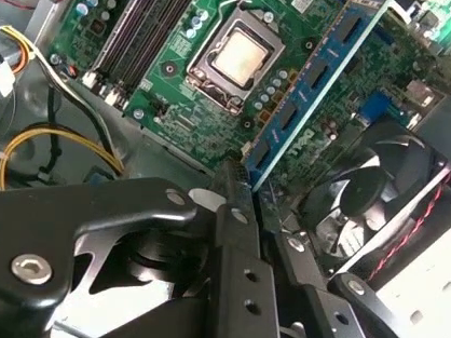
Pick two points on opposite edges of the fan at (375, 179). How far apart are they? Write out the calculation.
Real size ≈ 9.0 cm
Endpoints: (318, 244), (414, 136)
Size in pixels = √((414 − 318)² + (244 − 136)²) = 144 px
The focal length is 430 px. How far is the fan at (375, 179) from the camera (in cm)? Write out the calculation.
Distance from the camera = focal length × real size / size in pixels = 430 × 9.0 / 144 = 26.9 cm
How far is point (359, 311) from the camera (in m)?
0.11
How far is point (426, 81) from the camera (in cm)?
31.4
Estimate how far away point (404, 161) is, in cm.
25.6
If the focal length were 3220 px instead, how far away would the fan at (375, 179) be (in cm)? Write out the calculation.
Distance from the camera = focal length × real size / size in pixels = 3220 × 9.0 / 144 = 201.2 cm
